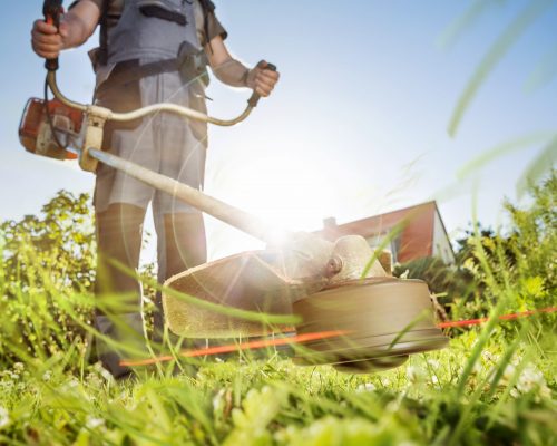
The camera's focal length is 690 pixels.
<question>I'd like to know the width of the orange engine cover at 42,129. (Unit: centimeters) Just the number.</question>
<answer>22.2</answer>
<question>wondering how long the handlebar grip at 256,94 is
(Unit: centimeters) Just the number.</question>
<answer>14.2</answer>
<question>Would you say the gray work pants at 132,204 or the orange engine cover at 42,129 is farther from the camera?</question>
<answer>orange engine cover</answer>
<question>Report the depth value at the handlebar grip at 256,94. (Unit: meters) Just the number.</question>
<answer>2.077</answer>
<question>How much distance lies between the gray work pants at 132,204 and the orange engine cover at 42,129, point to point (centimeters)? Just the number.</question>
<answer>57.3</answer>
